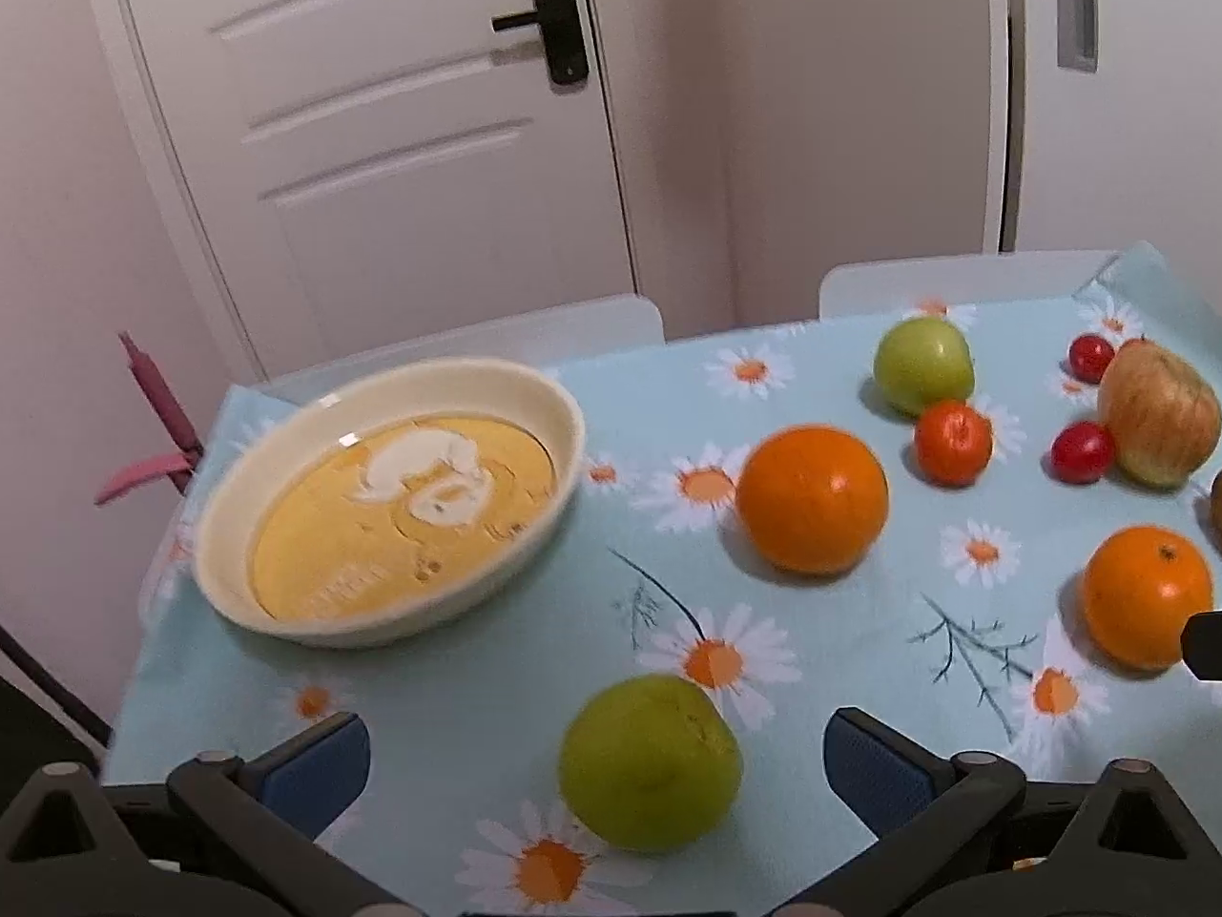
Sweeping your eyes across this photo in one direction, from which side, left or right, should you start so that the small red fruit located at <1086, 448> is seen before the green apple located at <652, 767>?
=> right
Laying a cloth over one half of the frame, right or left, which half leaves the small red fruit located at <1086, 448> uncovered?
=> left
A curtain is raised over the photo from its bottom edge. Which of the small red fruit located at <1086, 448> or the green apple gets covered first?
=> the green apple
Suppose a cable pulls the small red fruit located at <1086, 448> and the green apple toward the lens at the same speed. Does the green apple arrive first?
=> yes
